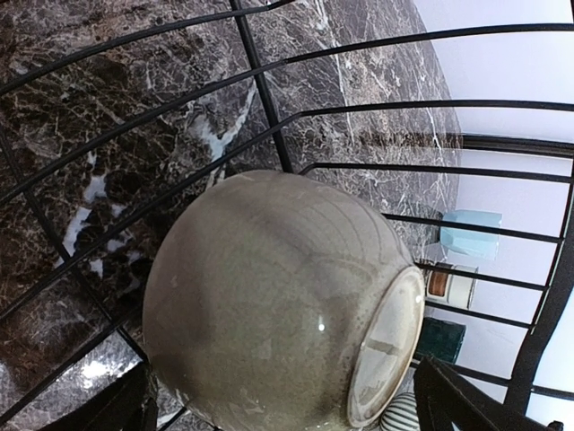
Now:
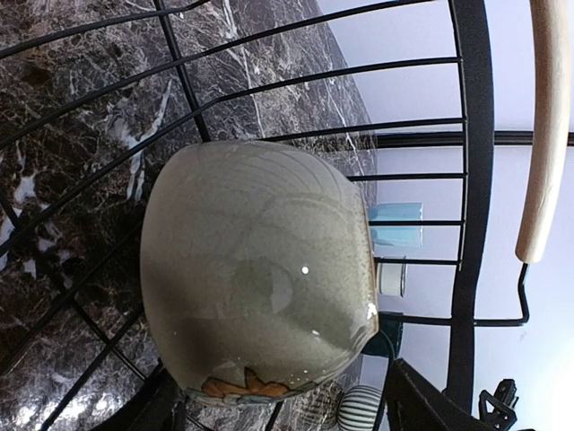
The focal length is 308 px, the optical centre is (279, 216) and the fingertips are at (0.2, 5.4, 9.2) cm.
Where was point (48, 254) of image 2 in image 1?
[117, 254]
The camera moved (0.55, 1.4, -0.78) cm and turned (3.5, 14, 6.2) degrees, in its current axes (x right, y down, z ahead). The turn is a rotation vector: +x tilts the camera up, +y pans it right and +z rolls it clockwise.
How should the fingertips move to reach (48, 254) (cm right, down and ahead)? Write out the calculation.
Same point in image 1: (117, 254)
Lens distortion: large, but it has little effect on this depth
With the camera's turn undone = (117, 254) rotated by (-3.5, -14, -6.2) degrees = (9, 308)
Shift in y = 308 − 254 = 54 px
Pixels from centre = 308 − 216 = 92 px
Depth = (focal length × move down − pixels from centre × move ahead) ÷ shift = (308 × 1.4 − 92 × (-0.78)) ÷ 54 = (431.2 − (-71.76)) ÷ 54 = 502.96 ÷ 54 = 9.3 cm
Right of the camera ≈ -8.7 cm
Down from the camera ≈ 1.4 cm
Offset = (right, down, depth) − fingertips = (-8.7, 1.4, 9.3) − (0.2, 5.4, 9.2) = (-8.9, -4.0, 0.1) cm
Between the fingers? no
